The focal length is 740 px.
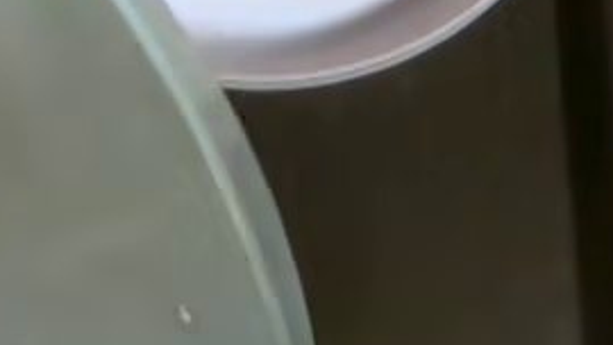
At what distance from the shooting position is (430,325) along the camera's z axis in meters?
0.221

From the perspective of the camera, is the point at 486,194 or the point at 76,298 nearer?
the point at 76,298

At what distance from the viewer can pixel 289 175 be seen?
21.9cm

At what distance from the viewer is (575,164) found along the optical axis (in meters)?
0.222

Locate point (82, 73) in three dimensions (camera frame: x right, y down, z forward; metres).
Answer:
(-0.029, -0.013, 0.094)

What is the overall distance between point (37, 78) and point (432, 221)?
14.7cm

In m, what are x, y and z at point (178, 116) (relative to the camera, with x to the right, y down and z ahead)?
(-0.016, -0.007, 0.093)

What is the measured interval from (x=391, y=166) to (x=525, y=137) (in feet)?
0.136

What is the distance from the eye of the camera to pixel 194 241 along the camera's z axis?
0.327 feet

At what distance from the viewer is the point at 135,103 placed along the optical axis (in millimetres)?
94

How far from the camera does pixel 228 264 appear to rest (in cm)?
10.0

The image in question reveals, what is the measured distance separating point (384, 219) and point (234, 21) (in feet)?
0.239

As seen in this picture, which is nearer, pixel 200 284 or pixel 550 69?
pixel 200 284

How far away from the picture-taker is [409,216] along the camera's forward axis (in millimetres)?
220

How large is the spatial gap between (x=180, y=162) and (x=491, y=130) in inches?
5.69

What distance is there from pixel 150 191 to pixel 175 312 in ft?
0.060

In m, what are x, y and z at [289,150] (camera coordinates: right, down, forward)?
(-0.005, -0.006, 0.219)

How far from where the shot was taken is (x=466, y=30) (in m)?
0.220

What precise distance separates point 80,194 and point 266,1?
0.125 m

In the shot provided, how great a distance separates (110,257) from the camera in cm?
10.4

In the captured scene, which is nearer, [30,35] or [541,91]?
[30,35]
